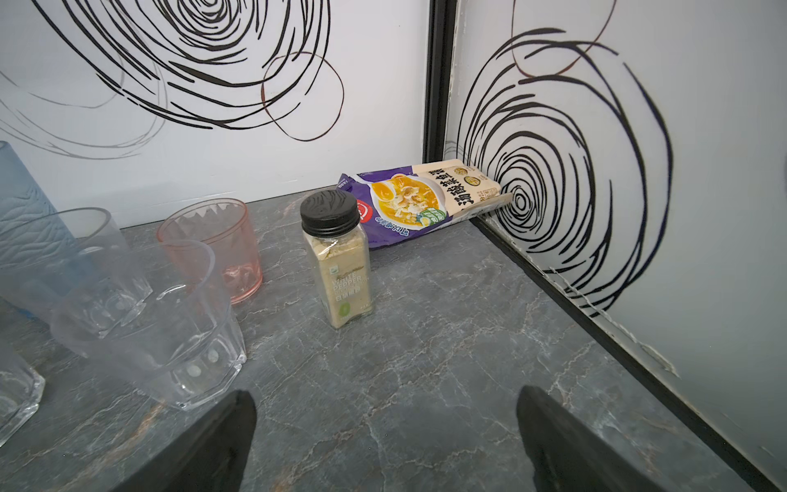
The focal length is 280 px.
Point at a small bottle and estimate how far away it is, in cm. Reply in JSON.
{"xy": [334, 234], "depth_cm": 19.1}
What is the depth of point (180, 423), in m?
0.19
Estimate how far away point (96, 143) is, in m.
0.38
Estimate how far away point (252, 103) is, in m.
0.41
